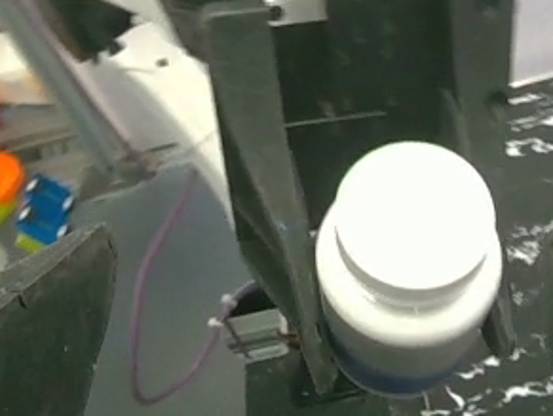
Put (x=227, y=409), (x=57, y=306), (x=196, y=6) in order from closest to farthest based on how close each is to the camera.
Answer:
(x=57, y=306)
(x=196, y=6)
(x=227, y=409)

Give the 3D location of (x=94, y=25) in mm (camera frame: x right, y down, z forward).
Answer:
(-140, -141, 575)

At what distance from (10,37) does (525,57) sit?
0.60m

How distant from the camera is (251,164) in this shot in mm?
236

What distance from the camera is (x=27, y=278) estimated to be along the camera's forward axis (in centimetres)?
11.5

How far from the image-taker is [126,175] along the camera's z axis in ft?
3.15

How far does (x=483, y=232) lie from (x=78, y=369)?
0.318 feet

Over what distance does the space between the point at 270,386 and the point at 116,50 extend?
32.9 centimetres

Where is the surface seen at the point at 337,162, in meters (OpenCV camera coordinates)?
(0.023, -0.017, 0.275)

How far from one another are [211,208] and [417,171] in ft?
2.33

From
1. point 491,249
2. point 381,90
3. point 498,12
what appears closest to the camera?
point 491,249

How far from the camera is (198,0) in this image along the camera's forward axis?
37.7 centimetres

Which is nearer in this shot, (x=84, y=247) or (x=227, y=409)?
(x=84, y=247)

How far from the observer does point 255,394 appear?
698 mm

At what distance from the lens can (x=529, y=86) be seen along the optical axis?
0.85 metres

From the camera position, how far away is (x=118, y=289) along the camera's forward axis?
0.84 meters

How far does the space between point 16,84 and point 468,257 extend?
3.262 feet

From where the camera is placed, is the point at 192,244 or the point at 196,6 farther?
the point at 192,244

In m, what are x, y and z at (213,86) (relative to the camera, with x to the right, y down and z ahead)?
(-0.020, -0.039, 0.236)

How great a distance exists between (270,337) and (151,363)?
13.0 cm

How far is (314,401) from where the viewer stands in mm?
673

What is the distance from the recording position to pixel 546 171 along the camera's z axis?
756mm
